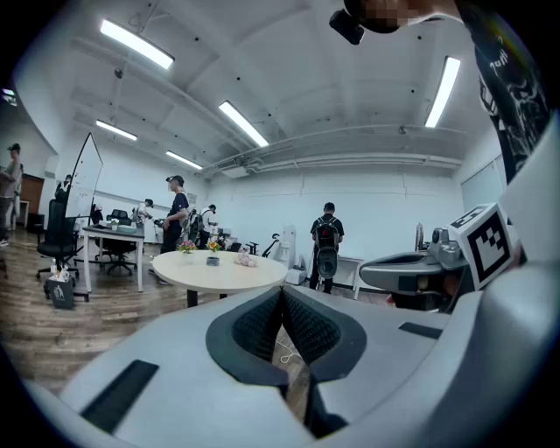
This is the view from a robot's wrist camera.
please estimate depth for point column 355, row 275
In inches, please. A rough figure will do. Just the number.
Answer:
106
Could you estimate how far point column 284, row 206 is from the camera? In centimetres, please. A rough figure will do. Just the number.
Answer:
380
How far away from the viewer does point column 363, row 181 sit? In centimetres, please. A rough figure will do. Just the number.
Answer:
289
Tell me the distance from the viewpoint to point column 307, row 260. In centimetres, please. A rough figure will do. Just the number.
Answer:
327
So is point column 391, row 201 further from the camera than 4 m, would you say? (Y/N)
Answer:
N
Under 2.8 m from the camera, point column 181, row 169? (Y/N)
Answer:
N
